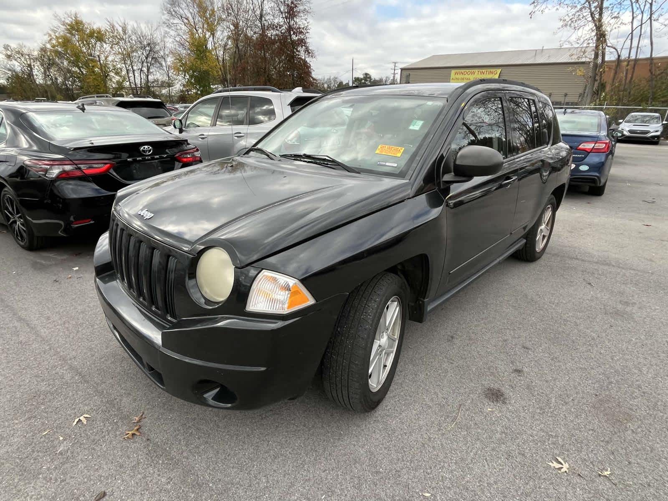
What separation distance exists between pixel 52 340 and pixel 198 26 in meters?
37.0

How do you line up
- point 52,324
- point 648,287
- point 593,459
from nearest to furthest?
point 593,459
point 52,324
point 648,287

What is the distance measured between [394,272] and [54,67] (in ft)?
163

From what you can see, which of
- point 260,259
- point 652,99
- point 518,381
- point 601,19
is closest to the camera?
point 260,259

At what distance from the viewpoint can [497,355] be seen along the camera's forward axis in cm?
288

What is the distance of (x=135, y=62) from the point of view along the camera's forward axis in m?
42.2

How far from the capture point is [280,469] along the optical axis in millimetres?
1926

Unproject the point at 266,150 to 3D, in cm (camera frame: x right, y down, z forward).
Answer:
(-53, -78, 315)

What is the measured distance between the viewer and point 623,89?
31406 mm

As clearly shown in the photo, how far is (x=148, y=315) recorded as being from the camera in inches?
78.4

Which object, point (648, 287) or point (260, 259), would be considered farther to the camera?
point (648, 287)

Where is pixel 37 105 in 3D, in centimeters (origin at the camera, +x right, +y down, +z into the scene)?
(-374, -183, 510)

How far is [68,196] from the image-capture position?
4.04 m

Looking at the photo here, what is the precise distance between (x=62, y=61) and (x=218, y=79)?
20.4m

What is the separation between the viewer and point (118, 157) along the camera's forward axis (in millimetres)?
4293

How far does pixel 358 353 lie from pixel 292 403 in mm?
651

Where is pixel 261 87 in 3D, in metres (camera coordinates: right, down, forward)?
(-1.44, -3.24, 8.07)

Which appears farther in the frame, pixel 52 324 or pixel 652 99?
pixel 652 99

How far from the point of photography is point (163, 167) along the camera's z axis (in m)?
4.71

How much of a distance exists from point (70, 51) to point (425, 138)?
158ft

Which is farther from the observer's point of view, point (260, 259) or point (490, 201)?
point (490, 201)

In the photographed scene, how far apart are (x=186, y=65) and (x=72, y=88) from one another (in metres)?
14.8

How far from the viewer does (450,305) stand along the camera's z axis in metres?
3.58
